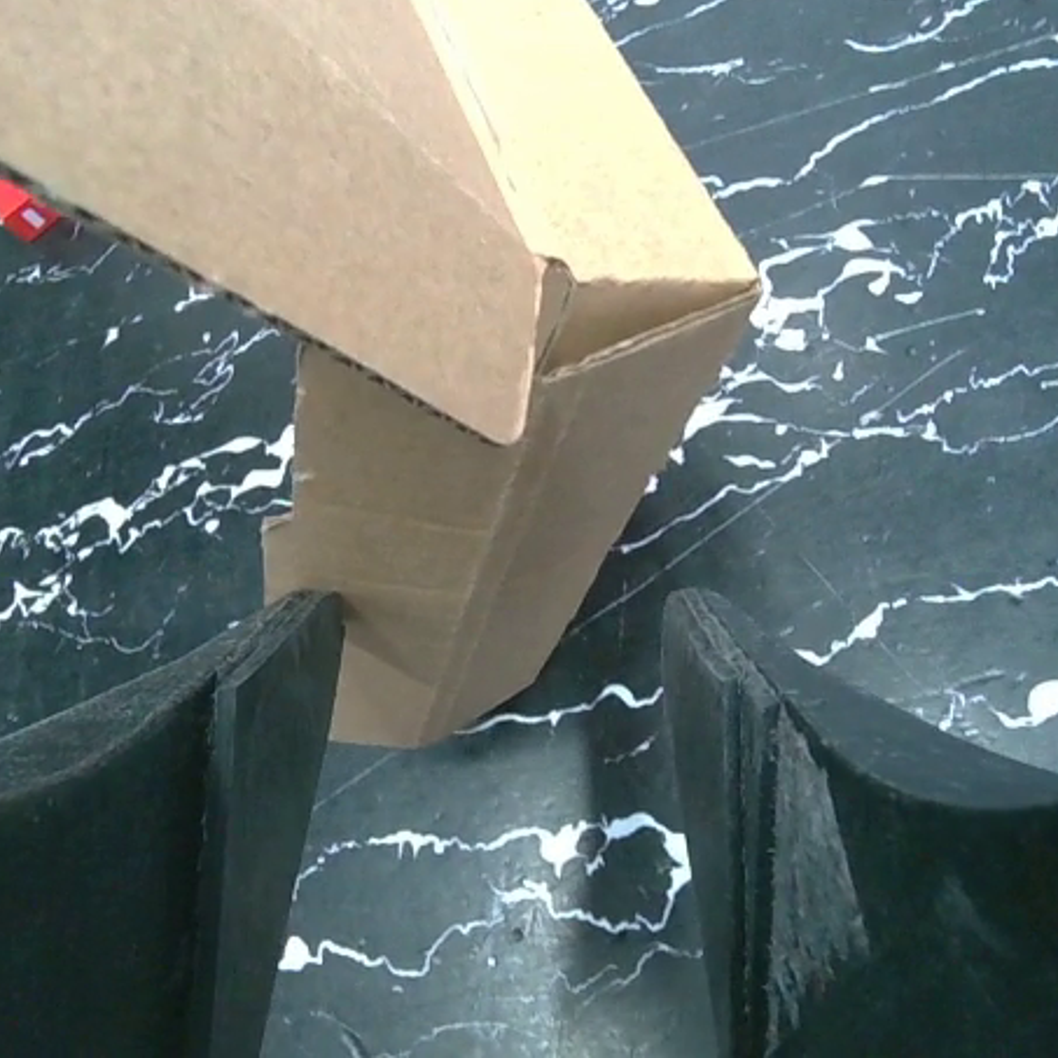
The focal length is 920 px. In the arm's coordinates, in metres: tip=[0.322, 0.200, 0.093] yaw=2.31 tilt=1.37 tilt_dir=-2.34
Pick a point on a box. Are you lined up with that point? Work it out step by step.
Box: at (550, 346)
Going straight down, the gripper lands at: (493, 609)
Offset right in the picture ≈ 0.023 m
Offset up in the picture ≈ 0.014 m
Picture right, in the arm's axes = (cos(yaw), sin(yaw)) = (cos(2.31), sin(2.31)) = (-0.674, 0.739)
Picture up, in the arm's axes = (-sin(yaw), cos(yaw)) = (-0.739, -0.674)
Move = offset right × picture right + offset up × picture up = 0.023 × (-0.674, 0.739) + 0.014 × (-0.739, -0.674) = (-0.026, 0.008) m
Target = tip + move = (0.322, 0.200) + (-0.026, 0.008) = (0.296, 0.208) m
Distance to move = √((-0.026)² + 0.008²) = 0.027 m
Lined up (within 0.02 m)? 0.027 ≥ 0.02, so no
